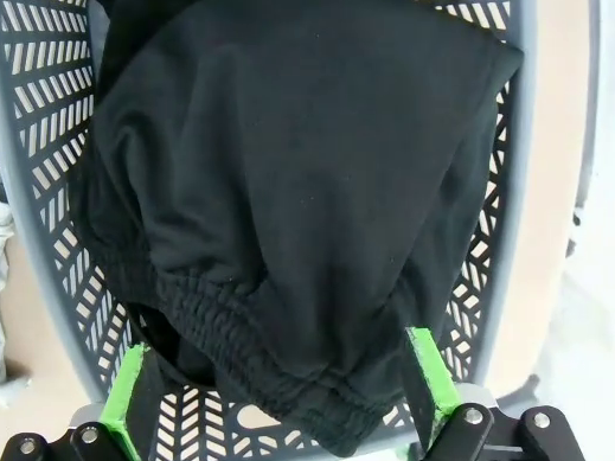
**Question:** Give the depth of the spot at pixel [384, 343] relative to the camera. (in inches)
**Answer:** Estimated at 5.9 inches.

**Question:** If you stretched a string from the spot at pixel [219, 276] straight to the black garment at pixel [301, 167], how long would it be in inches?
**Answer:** That's roughly 2.3 inches.

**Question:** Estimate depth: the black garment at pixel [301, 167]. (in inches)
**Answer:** 5.3 inches, roughly.

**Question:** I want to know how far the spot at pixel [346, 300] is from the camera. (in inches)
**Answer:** Estimated at 5.7 inches.

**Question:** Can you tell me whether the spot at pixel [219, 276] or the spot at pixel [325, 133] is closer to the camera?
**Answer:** The spot at pixel [325, 133] is closest.

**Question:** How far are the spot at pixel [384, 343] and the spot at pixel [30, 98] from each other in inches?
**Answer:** My estimate is 6.8 inches.

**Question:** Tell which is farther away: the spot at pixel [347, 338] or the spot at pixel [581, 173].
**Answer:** The spot at pixel [581, 173] sits farther back.

